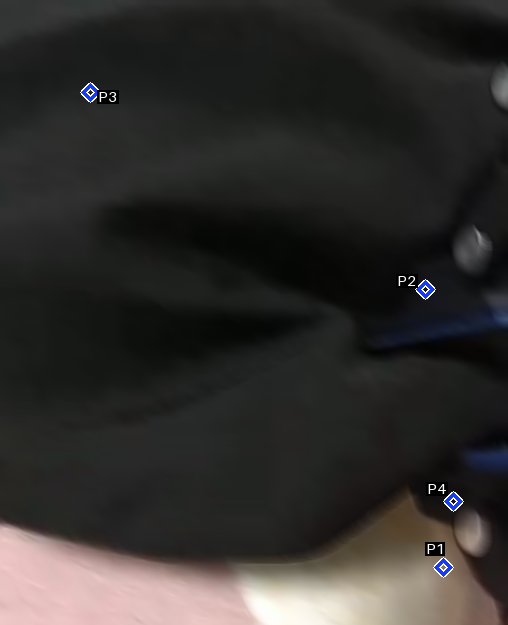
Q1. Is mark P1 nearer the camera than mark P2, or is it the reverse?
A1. Mark P2.

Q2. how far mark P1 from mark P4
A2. 5.2 cm.

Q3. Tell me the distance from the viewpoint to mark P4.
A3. 8.6 cm.

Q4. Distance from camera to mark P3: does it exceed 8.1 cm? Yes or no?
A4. Yes.

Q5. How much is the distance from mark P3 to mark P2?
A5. 11.2 cm.

